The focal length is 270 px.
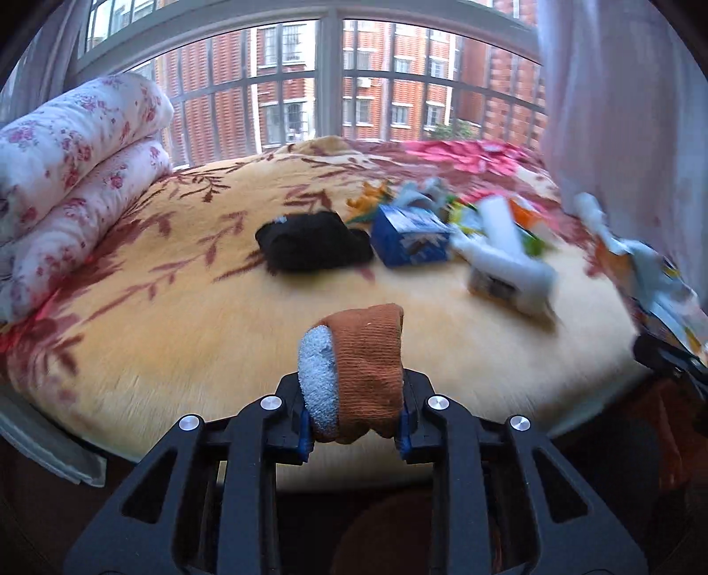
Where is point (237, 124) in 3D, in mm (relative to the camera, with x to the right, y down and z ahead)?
(-363, -501, 673)

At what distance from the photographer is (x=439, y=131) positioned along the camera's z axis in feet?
2.48

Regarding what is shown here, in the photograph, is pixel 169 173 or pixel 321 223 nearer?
pixel 321 223

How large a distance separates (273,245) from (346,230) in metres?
0.07

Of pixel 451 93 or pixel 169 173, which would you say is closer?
pixel 169 173

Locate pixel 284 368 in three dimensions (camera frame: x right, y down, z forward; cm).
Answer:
(-4.7, 5.3, 17.0)

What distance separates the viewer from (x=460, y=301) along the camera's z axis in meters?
0.22

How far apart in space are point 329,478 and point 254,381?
79mm

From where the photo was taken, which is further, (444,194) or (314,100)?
(314,100)

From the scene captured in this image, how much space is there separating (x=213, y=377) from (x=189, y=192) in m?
0.42

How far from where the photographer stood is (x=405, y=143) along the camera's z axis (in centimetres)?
66.7

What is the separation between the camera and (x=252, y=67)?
22.04 inches

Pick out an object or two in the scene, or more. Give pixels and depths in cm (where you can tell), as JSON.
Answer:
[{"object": "white bottle", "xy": [509, 261], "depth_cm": 19.9}, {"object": "rolled floral quilt", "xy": [66, 155]}, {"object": "blue carton", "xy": [409, 237], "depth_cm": 26.1}, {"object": "barred window", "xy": [332, 83]}, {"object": "pink curtain", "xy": [619, 110]}]

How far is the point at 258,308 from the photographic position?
21.5cm

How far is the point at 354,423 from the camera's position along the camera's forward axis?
0.252ft

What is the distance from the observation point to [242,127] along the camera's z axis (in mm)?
683

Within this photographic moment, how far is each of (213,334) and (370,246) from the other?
170 millimetres

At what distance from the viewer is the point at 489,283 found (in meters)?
0.21
